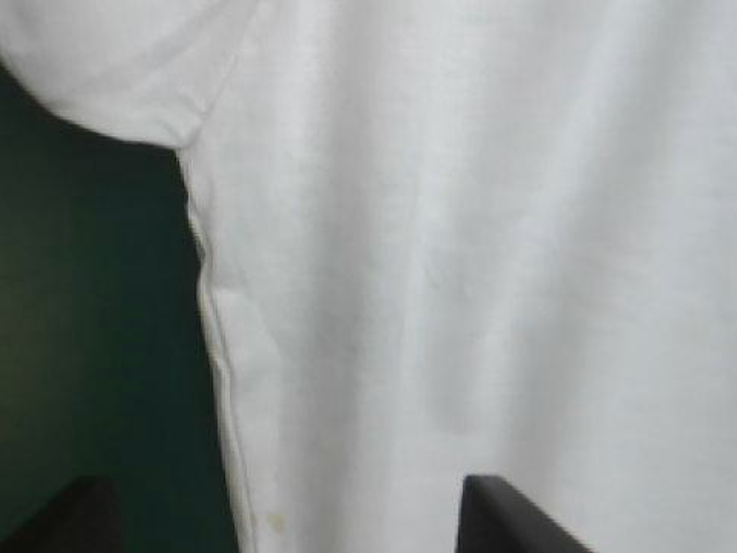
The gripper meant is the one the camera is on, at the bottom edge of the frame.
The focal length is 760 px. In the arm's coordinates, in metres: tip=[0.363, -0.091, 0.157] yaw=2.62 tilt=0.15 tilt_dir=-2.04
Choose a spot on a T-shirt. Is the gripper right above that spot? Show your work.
T-shirt: at (488, 221)
Going straight down, the gripper lands at: (293, 388)
Offset right in the image ≈ 0.049 m
Offset up in the image ≈ 0.042 m
Image right, in the arm's axes = (cos(yaw), sin(yaw)) = (cos(2.62), sin(2.62)) = (-0.867, 0.498)
Image up, in the arm's axes = (-sin(yaw), cos(yaw)) = (-0.498, -0.867)
Move = offset right × image right + offset up × image up = 0.049 × (-0.867, 0.498) + 0.042 × (-0.498, -0.867) = (-0.063, -0.012) m
Goal = tip + move = (0.363, -0.091) + (-0.063, -0.012) = (0.300, -0.103) m
Length of the move = √((-0.063)² + (-0.012)²) = 0.064 m
Lined up (within 0.02 m)? 0.064 ≥ 0.02, so no
